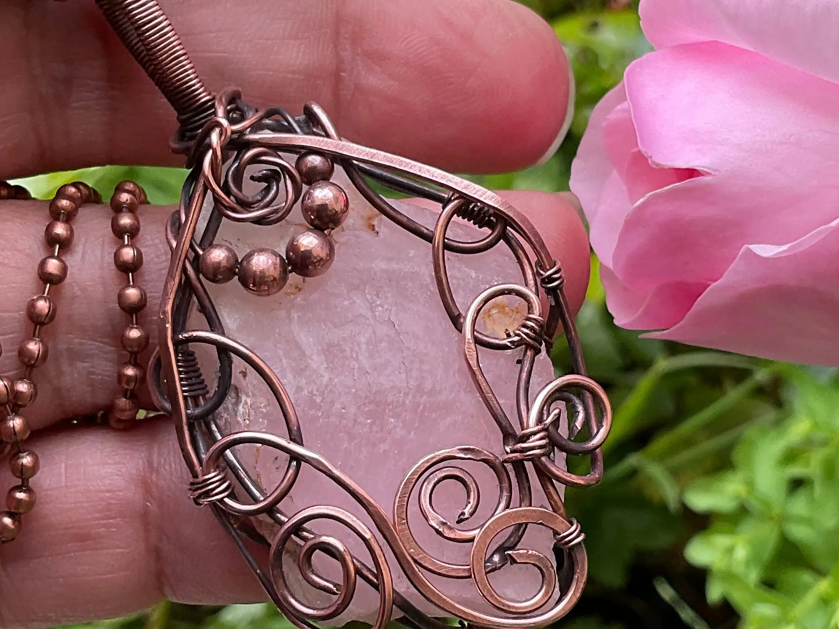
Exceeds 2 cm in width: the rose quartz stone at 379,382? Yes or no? Yes
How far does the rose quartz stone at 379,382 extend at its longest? close to 4.8 cm
